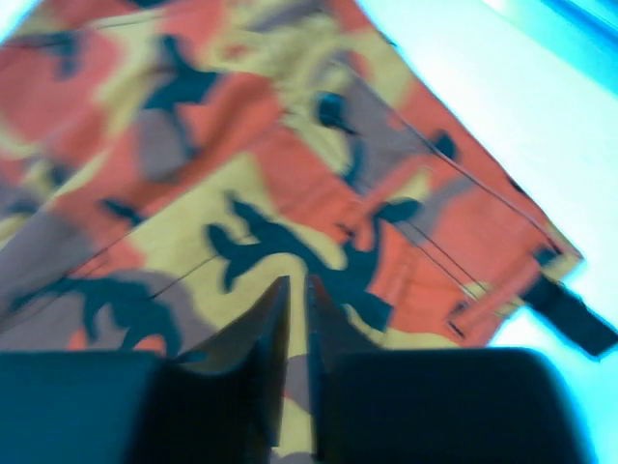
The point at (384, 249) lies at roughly 8 in from the camera.
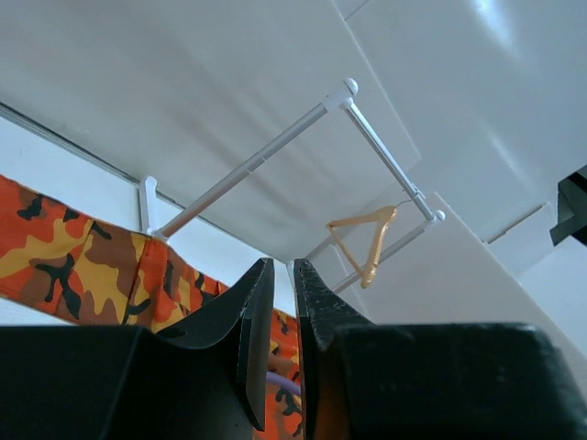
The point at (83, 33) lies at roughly 23 in from the camera.
